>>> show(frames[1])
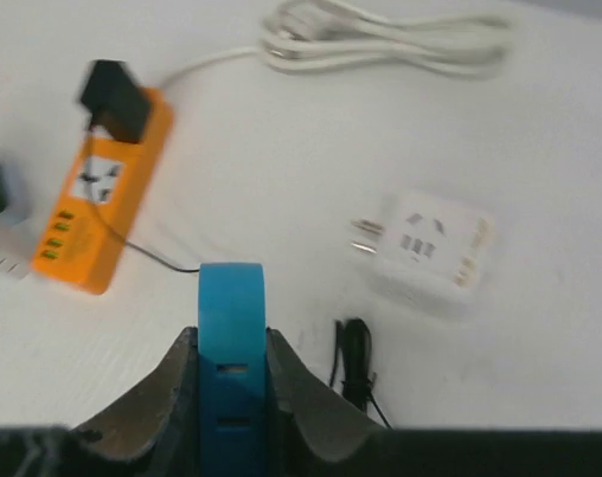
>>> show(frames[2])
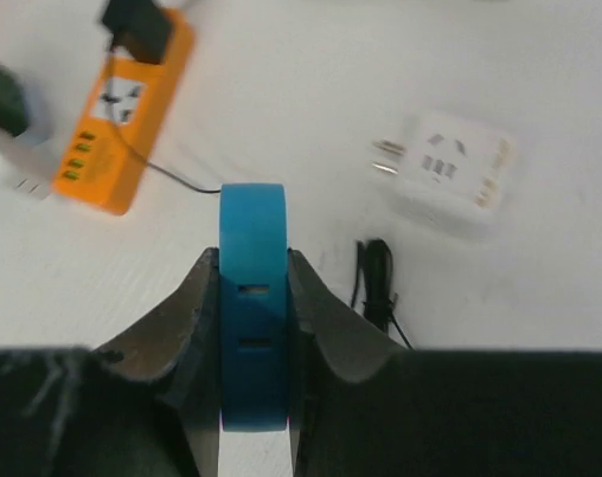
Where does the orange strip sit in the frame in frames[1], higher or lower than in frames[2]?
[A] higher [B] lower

B

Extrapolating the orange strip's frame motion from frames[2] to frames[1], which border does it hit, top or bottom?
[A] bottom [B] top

A

